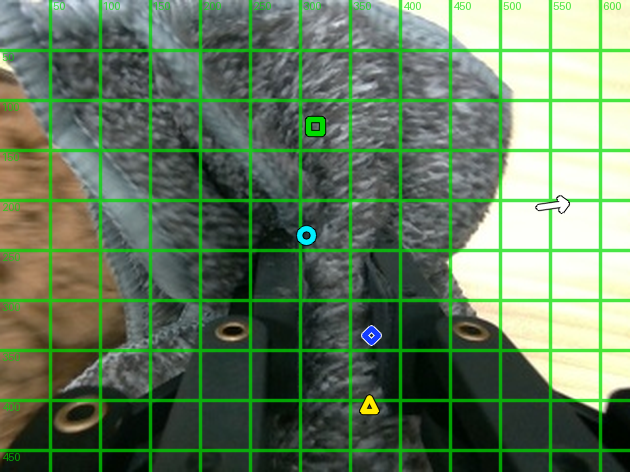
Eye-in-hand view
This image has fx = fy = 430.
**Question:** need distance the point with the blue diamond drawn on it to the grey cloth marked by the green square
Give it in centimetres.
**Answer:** 4.7 cm

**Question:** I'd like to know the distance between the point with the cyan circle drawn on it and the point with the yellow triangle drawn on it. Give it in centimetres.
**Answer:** 4.0 cm

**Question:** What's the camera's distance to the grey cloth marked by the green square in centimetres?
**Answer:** 9.6 cm

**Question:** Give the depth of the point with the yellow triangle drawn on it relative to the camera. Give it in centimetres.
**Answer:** 8.4 cm

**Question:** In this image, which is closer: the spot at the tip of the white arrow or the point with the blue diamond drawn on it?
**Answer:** the point with the blue diamond drawn on it

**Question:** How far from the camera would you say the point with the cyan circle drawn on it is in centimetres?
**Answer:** 10.2 cm

